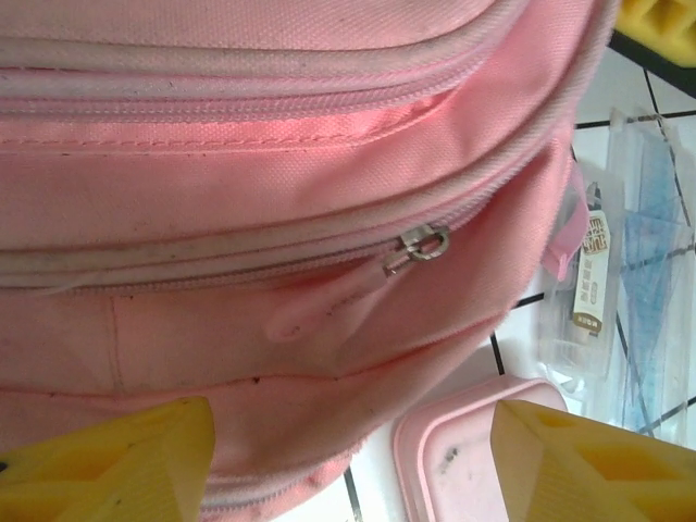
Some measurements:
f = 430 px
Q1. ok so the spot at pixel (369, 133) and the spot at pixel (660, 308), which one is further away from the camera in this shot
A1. The spot at pixel (660, 308).

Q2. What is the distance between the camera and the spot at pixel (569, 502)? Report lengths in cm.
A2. 6.4 centimeters or so.

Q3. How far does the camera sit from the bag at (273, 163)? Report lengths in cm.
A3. Close to 9.7 centimeters.

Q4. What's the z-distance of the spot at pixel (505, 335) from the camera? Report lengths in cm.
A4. About 23.9 centimeters from the camera.

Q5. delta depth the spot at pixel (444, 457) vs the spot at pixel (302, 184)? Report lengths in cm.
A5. About 9.4 centimeters.

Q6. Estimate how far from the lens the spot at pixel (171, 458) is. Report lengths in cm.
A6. Approximately 7.4 centimeters.

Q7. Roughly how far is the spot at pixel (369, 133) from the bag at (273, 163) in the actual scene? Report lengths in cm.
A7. Just about 2.3 centimeters.

